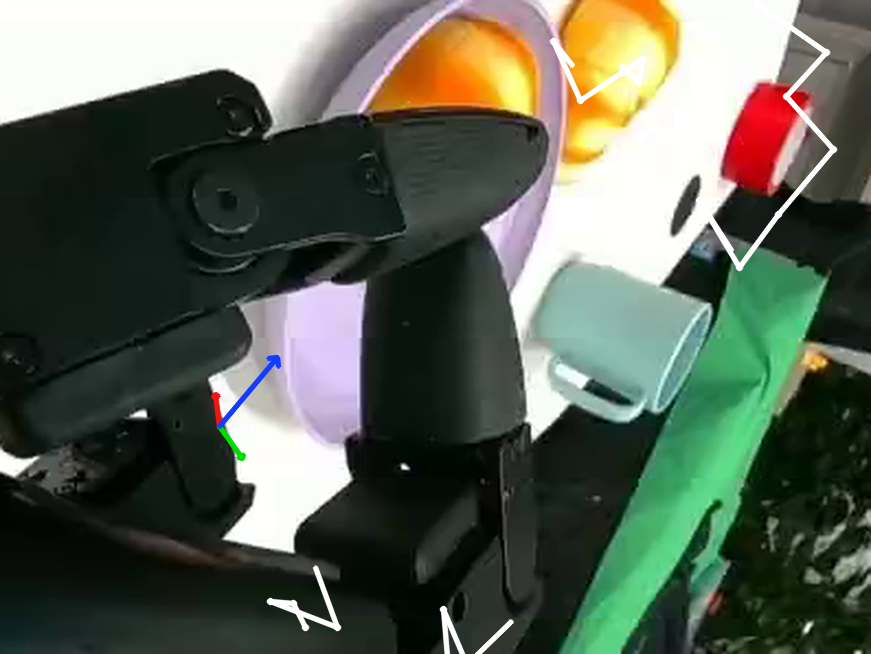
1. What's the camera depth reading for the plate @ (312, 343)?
about 34.8 cm
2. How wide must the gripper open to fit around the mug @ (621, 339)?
about 11.3 cm
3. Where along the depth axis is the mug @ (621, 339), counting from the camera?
about 55.0 cm
